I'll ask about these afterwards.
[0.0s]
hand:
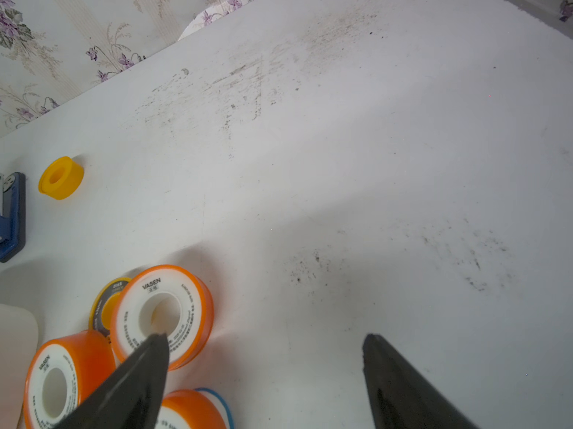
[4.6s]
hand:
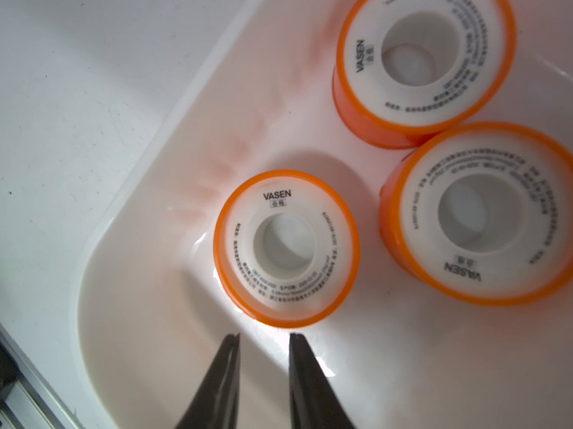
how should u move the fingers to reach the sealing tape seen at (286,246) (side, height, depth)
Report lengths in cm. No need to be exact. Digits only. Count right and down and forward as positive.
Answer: (+1, -1, +5)
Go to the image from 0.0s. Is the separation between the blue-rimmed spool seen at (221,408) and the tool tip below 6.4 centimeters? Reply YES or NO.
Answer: NO
